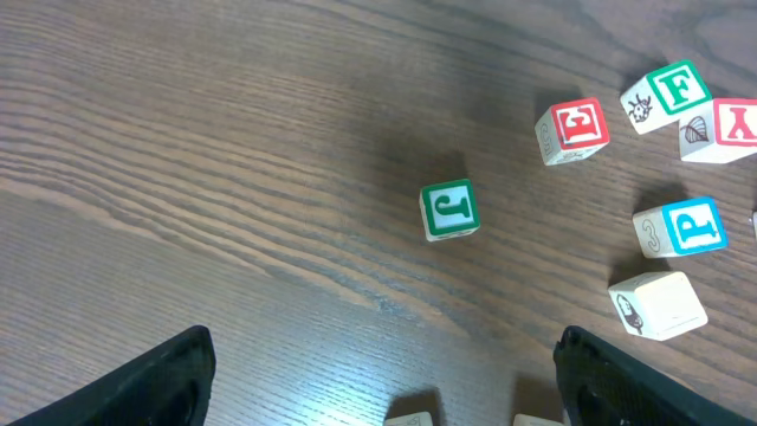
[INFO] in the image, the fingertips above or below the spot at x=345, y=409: above
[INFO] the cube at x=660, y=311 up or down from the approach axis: down
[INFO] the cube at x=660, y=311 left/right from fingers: right by 6.1 in
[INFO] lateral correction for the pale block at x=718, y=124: right
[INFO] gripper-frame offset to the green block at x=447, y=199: right by 1.6 in, down by 0.8 in, forward by 5.4 in
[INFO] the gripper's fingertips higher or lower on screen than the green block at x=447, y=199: lower
